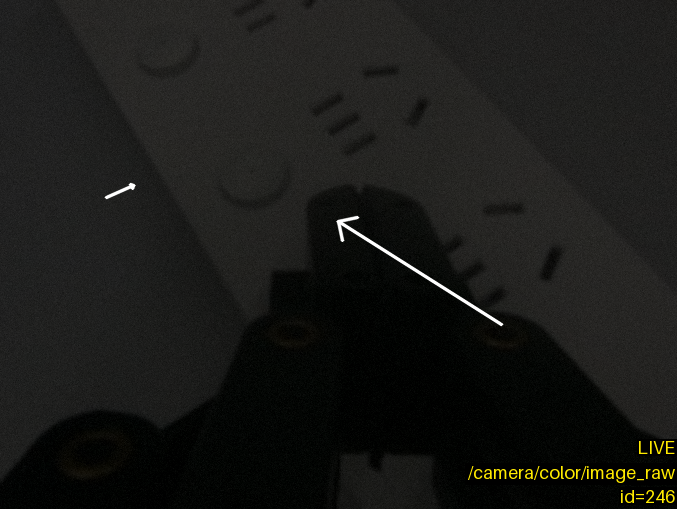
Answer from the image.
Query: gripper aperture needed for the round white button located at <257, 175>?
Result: 15 millimetres
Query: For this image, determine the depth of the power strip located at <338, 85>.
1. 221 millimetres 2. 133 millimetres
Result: 2
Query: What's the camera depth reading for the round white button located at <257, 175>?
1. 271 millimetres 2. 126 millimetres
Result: 2
